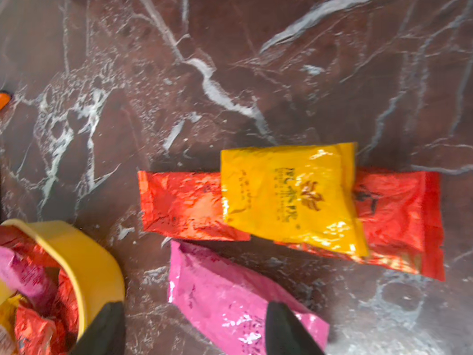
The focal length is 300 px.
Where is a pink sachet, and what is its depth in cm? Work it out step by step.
Pixel: (220, 293)
Edge pixels: (211, 340), (262, 276)
Span in pixels = √((262 - 211)² + (340 - 276)²) = 82 px
True span ≈ 6.2 cm
Depth = focal length × true span / span in pixels = 300 × 6.2 / 82 = 22.7 cm
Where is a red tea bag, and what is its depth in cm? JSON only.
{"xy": [181, 198], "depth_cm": 25.5}
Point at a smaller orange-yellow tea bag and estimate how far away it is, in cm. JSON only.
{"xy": [286, 186], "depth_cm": 17.9}
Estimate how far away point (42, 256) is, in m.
0.299
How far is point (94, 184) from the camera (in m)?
0.350
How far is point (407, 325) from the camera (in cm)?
19.3
